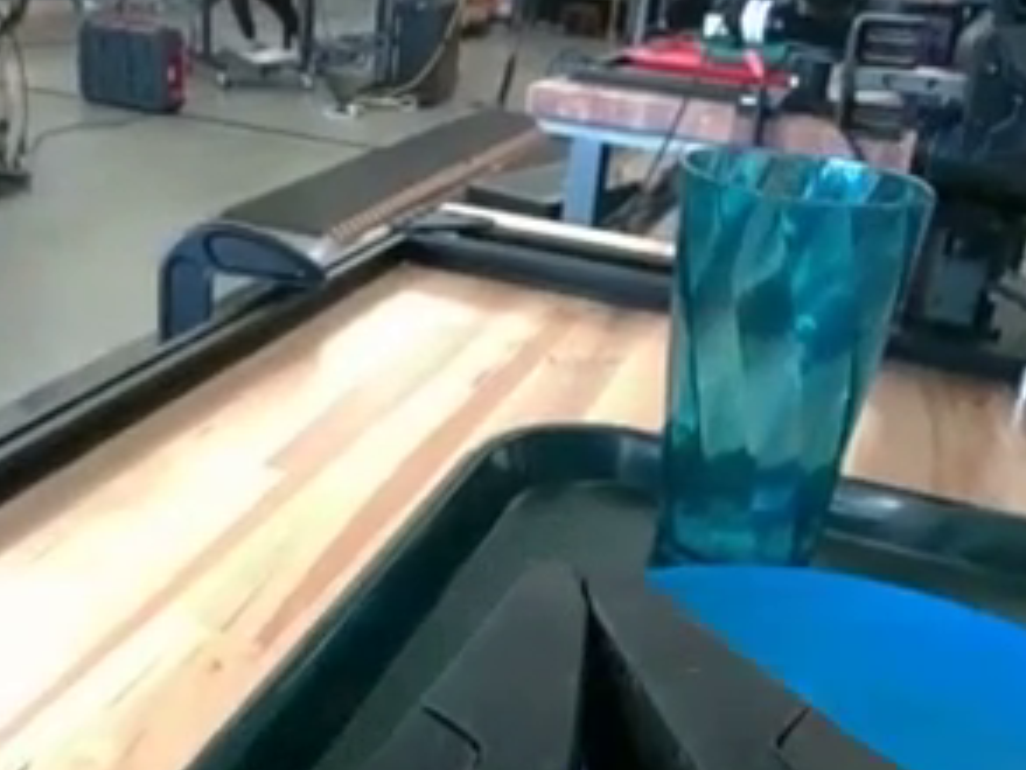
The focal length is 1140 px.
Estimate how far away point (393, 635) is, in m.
0.394
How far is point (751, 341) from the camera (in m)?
0.417
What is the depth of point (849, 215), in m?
0.392
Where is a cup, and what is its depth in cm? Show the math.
Position in the image: (800, 222)
Endpoints: (669, 352), (878, 366)
Size in the image = √((878 - 669)² + (366 - 352)²) = 209 px
Actual size ≈ 7.8 cm
Depth = focal length × actual size / size in the image = 1140 × 7.8 / 209 = 42.5 cm
